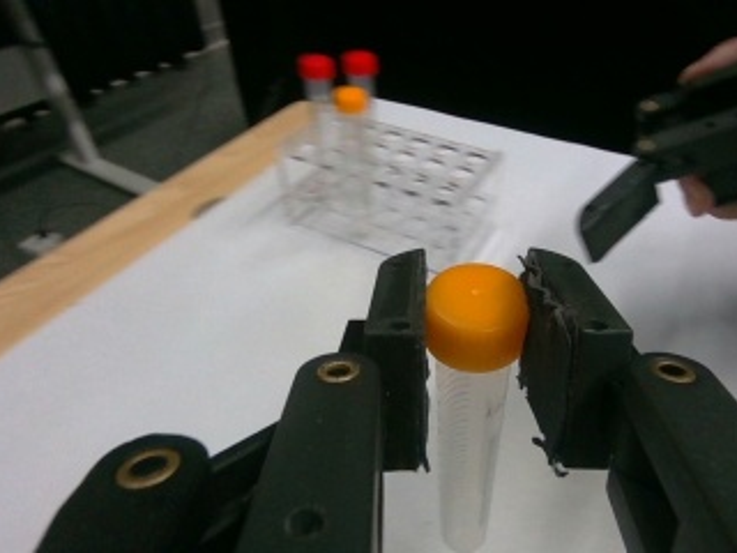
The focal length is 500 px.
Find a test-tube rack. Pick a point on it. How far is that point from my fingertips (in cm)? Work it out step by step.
Where the fingertips would meet: at (470, 310), depth: about 11.4 cm
Test-tube rack: at (434, 173), depth: about 35.6 cm
Ahead = object depth - fingertip depth = 35.6 - 11.4 = 24.2 cm
Right of the fingertips: about -0.6 cm
Down from the fingertips: about -8.1 cm
Straight-line distance = sqrt(ahead^2 + right^2 + down^2) = sqrt(24.2^2 + (-0.6)^2 + (-8.1)^2) = 25.5 cm
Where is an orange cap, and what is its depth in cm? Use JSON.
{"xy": [477, 316], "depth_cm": 9.3}
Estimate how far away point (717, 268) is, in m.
0.393
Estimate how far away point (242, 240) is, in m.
0.404
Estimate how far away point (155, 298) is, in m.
0.355
